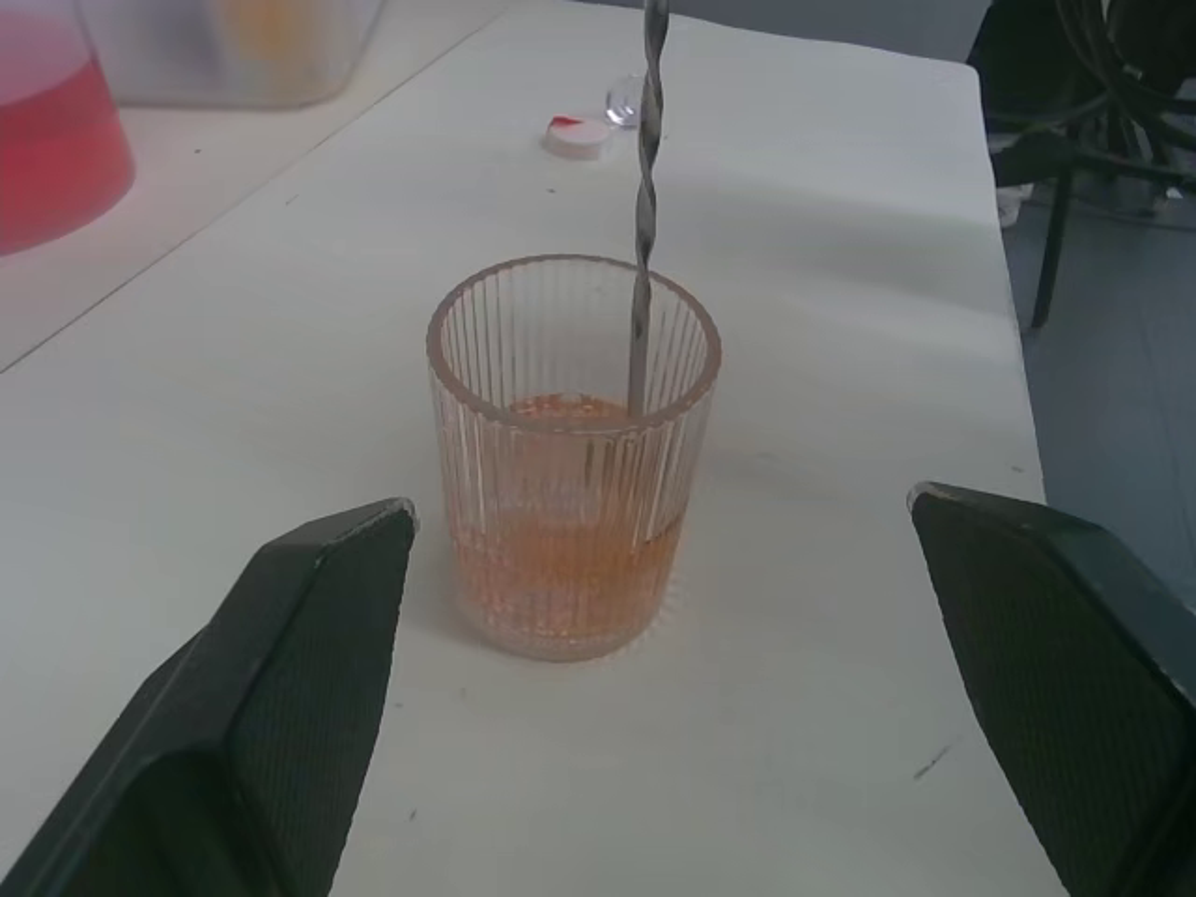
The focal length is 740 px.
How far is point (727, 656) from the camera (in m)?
0.22
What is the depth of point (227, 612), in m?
0.07
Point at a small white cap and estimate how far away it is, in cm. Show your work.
Location: (570, 139)
Edge pixels: (544, 135), (609, 141)
Size in pixels = sqrt((609 - 544)**2 + (141 - 135)**2) = 65 px
Actual size ~ 4.0 cm
Distance from the camera = focal length * actual size / size in pixels = 740 * 4.0 / 65 = 45.5 cm
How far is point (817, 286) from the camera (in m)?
0.36
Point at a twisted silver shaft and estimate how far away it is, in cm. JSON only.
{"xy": [641, 307], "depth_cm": 19.6}
